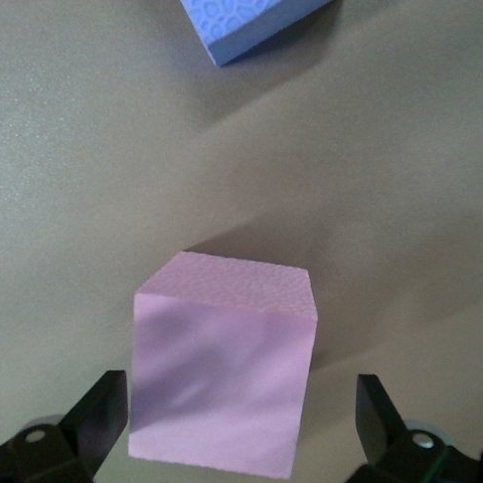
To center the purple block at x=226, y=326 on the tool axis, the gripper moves 2 mm to the left and 41 mm up.
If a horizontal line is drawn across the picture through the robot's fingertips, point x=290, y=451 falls below it.
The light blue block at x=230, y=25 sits 99 mm from the camera.
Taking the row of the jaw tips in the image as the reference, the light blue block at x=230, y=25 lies above it.
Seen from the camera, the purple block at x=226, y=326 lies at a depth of 122 mm.
